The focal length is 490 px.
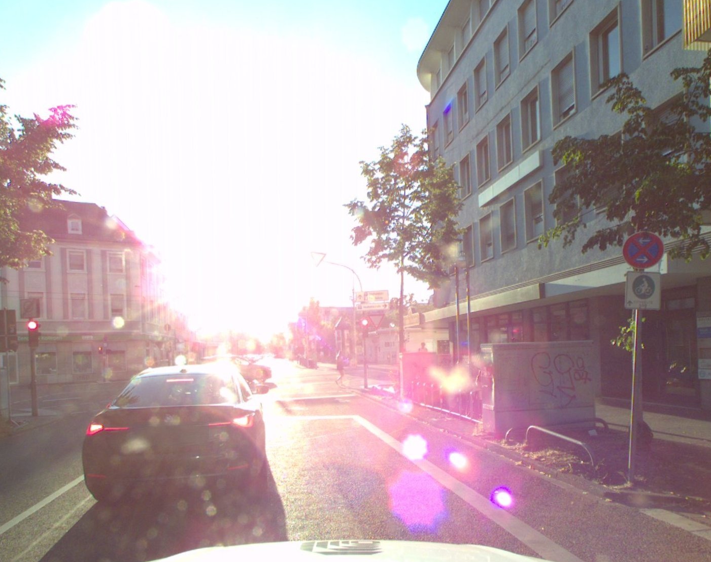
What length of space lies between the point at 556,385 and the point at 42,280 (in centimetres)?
3959

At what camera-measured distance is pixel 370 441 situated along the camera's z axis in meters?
8.46

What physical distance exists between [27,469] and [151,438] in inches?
156

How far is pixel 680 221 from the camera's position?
670 cm

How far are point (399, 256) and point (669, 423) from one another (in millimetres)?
9016

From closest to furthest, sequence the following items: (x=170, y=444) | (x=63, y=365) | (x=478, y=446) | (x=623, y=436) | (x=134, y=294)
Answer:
1. (x=170, y=444)
2. (x=623, y=436)
3. (x=478, y=446)
4. (x=63, y=365)
5. (x=134, y=294)

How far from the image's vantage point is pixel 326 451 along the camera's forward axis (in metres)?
7.56

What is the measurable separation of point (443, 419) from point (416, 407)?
2.41 meters

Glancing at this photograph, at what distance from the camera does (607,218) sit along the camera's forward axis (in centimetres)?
703

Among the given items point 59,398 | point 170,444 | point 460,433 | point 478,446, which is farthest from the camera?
point 59,398

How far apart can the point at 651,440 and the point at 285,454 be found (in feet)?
18.6

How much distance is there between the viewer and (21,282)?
119 ft

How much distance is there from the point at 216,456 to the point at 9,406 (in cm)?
1048

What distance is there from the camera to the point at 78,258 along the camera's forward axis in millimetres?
38931

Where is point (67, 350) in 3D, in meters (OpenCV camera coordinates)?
(-22.69, 5.36, 37.17)

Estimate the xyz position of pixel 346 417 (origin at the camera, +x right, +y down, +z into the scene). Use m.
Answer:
(-0.24, 3.37, 11.97)

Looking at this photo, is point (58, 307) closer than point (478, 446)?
No

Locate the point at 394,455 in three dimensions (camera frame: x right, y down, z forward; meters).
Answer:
(0.57, 2.60, 7.15)

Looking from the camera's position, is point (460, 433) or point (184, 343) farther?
point (184, 343)

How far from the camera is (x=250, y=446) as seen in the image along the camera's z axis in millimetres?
4660

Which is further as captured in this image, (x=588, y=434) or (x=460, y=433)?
(x=460, y=433)

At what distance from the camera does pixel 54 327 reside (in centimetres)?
3693

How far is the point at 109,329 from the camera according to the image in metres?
39.1
